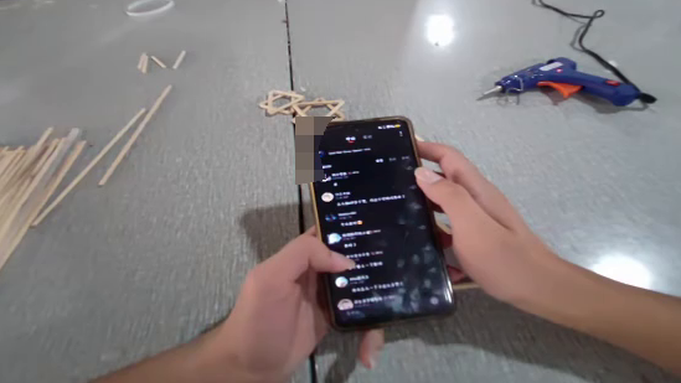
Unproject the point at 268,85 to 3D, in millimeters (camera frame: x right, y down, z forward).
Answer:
(-94, -175, 490)

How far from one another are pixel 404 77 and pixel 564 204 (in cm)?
24.9

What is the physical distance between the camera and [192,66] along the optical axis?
1.733 feet

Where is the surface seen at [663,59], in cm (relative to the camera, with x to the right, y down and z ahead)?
(39.8, -20.9, 45.3)

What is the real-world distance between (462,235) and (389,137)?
0.092m

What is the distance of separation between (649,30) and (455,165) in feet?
1.572

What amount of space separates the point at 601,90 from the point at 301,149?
0.338 meters

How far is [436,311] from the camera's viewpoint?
0.965 feet

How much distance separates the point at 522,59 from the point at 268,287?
447mm

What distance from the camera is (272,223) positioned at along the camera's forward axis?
0.381m

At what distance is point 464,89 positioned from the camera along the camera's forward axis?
1.469ft

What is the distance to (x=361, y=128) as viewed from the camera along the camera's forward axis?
0.281 m

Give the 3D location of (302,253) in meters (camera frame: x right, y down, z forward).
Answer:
(-0.022, 0.042, 0.254)

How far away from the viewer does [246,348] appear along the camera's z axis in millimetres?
252

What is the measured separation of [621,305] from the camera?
0.252m

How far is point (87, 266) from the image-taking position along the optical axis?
1.251 ft

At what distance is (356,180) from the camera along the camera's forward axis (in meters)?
0.284

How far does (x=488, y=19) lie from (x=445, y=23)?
0.065 m
